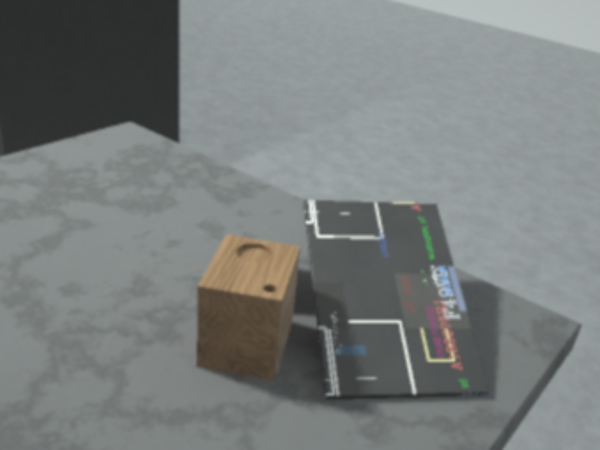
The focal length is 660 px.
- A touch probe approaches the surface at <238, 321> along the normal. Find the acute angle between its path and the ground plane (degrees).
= 0
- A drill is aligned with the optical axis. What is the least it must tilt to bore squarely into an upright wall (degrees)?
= 29
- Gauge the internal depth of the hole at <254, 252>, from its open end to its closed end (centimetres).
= 0.4
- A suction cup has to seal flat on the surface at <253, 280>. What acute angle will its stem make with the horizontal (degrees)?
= 89
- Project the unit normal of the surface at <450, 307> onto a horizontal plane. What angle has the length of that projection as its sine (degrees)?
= 20
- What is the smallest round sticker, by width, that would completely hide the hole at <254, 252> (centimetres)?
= 2.5
